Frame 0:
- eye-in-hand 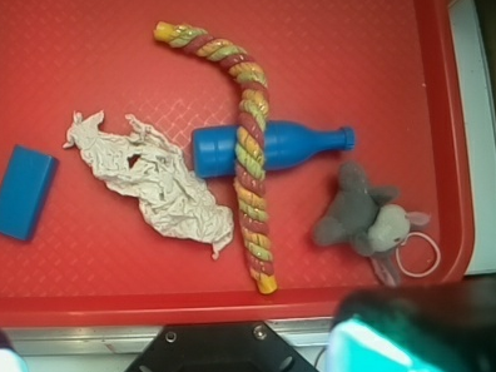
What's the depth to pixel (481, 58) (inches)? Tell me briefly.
About 13.7 inches.
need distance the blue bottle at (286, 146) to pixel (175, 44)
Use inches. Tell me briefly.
Just about 4.2 inches.
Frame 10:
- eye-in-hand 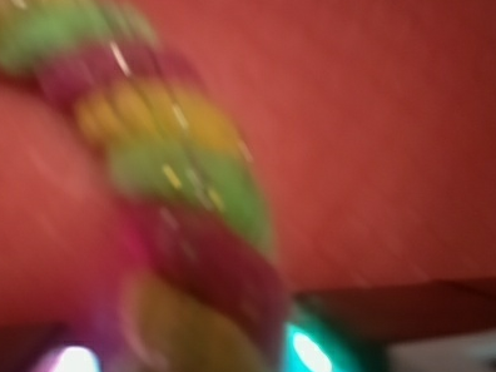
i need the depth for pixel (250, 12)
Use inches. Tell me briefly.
Looks like 3.3 inches.
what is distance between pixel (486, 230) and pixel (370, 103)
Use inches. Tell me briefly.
About 1.5 inches.
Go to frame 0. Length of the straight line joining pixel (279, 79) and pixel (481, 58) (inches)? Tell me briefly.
roughly 6.6 inches
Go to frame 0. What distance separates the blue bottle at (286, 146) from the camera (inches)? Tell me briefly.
The camera is 10.8 inches from the blue bottle at (286, 146).
